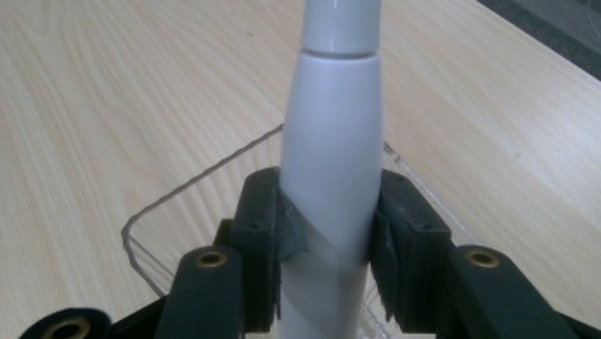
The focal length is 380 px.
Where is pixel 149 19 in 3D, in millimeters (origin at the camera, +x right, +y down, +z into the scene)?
(-140, -140, 346)

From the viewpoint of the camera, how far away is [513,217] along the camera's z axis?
9.58 inches

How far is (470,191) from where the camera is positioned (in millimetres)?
253

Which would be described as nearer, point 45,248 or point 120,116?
point 45,248

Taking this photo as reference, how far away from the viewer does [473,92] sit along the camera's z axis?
29.9cm

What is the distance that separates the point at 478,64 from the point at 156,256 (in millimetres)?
288

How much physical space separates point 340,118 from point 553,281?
21.3 centimetres

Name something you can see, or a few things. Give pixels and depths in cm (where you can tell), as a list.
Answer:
- clear plastic box (184,192)
- white electric toothbrush (333,163): 8.2 cm

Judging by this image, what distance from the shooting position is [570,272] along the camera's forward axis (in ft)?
0.74

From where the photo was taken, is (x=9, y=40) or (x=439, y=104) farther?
(x=9, y=40)

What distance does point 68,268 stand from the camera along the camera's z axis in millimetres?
222

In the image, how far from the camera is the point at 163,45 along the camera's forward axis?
1.074 feet

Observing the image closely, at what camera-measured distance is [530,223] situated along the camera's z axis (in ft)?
0.79

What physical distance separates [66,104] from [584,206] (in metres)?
0.38

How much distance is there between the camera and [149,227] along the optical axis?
237 mm

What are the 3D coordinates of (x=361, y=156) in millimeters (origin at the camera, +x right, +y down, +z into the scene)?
(13, -3, 82)

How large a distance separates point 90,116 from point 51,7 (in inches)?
6.24

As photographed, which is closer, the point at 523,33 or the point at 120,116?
the point at 120,116
